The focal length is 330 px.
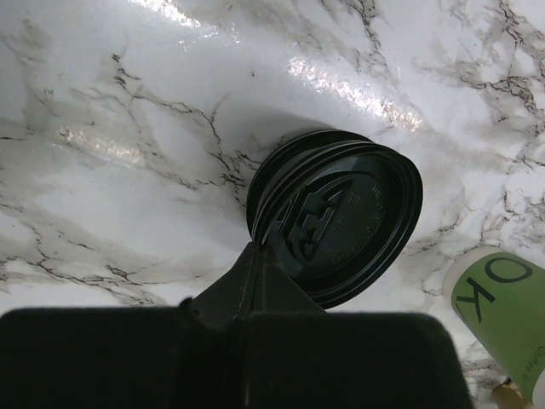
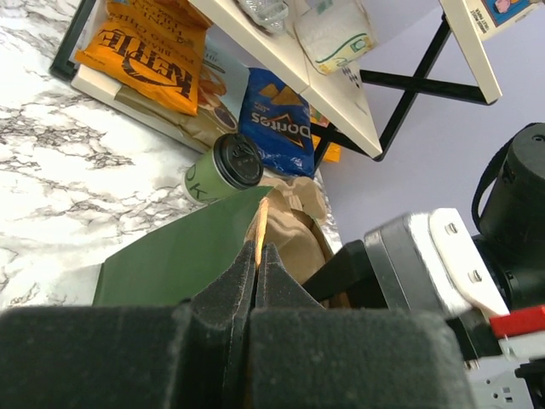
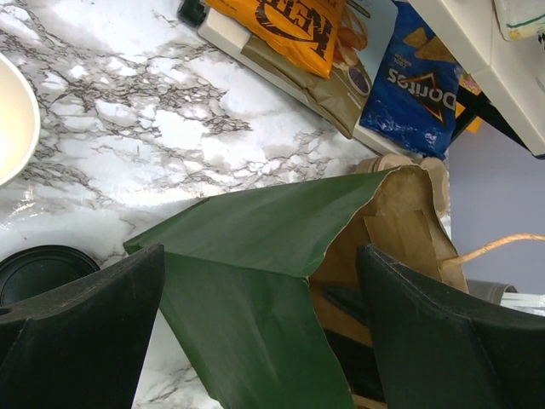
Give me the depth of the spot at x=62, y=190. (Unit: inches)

~12.1 inches

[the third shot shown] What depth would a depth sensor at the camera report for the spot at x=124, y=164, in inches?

~13.5 inches

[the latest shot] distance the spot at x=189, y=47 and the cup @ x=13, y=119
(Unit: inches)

~10.3 inches

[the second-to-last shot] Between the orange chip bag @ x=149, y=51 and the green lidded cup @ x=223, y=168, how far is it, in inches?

~8.1 inches

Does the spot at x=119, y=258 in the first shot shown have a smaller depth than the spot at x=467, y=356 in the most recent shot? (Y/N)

N

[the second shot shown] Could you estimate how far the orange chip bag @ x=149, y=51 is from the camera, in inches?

~18.9 inches

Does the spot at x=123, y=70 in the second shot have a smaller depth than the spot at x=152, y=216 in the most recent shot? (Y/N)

N

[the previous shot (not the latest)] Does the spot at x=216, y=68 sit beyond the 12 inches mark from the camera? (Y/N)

Y

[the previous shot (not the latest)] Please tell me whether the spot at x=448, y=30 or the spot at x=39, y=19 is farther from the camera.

The spot at x=448, y=30

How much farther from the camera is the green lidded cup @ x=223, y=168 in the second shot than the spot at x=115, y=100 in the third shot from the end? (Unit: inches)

11.6 inches

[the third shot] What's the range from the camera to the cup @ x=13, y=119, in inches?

~7.0 inches

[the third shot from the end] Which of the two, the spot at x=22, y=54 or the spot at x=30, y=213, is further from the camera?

The spot at x=30, y=213

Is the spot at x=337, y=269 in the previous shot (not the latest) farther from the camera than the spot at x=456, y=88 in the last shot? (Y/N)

N

